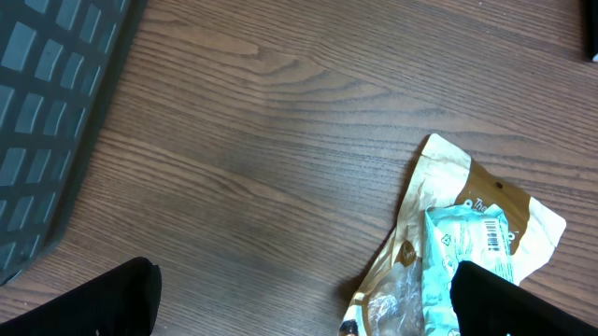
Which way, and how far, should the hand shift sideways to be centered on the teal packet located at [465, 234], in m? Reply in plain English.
The side offset from the fingertips to the teal packet located at [465, 234] works out to 0.131 metres to the right.
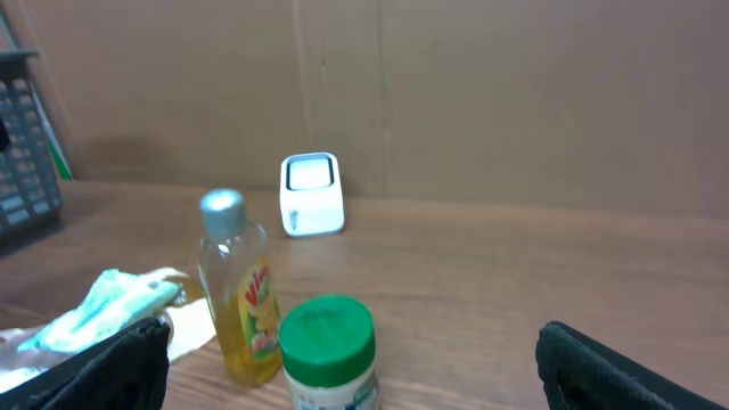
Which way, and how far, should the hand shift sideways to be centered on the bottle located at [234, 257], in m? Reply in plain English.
The side offset from the fingertips to the bottle located at [234, 257] works out to 0.095 metres to the left.
